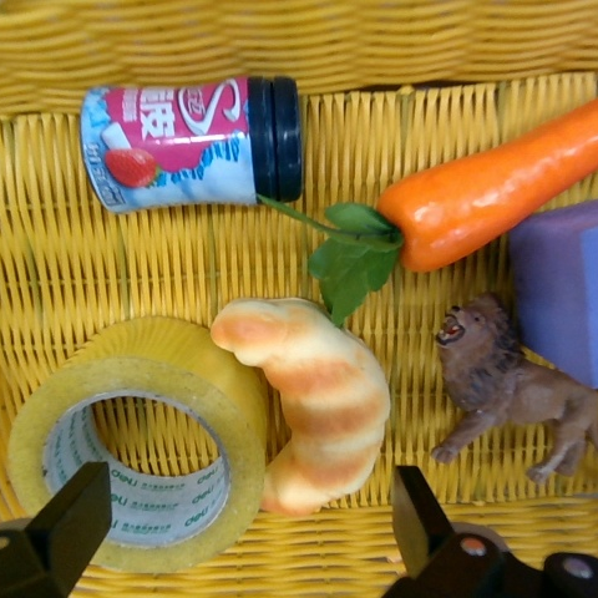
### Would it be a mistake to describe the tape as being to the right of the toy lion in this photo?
yes

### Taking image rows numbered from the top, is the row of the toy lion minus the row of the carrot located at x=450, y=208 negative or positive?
positive

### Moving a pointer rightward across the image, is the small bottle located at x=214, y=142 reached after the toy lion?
no

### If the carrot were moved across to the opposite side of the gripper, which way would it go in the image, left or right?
left

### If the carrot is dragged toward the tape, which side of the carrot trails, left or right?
right

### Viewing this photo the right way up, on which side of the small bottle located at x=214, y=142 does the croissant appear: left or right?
right

